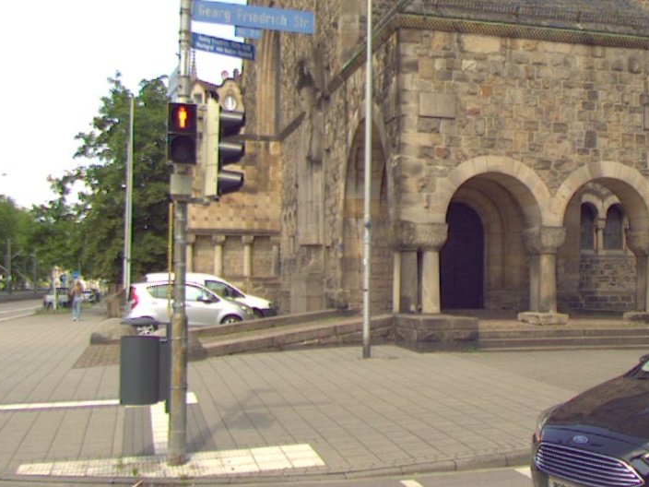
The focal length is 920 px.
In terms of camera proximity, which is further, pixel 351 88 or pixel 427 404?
pixel 351 88

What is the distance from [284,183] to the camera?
1329 inches

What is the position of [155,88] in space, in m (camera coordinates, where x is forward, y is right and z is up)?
(50.80, -9.02, 8.05)

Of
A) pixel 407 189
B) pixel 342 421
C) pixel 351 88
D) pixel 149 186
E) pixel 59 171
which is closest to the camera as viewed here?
pixel 342 421

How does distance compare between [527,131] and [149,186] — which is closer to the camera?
[527,131]

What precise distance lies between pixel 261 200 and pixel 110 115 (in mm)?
23074

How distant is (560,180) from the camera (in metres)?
19.8

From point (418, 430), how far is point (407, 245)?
9819mm

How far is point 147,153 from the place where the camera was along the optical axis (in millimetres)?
51370

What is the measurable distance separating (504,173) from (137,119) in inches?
1250

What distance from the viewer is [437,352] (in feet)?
56.0

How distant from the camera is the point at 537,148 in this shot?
64.7ft

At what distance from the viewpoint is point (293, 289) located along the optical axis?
28258 mm

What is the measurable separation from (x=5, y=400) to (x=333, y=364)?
532 cm

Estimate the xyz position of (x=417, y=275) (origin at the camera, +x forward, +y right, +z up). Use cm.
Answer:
(1919, 198, -64)

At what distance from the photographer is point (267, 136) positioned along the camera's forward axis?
34483 mm

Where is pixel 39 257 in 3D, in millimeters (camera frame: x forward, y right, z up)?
(54132, -16194, -813)

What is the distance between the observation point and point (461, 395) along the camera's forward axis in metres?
11.6

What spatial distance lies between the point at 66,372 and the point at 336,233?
1060 cm

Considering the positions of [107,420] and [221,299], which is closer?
[107,420]

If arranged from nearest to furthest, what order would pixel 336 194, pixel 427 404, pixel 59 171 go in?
pixel 427 404
pixel 336 194
pixel 59 171

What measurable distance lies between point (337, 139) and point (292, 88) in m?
7.91

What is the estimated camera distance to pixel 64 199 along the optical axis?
56298 millimetres
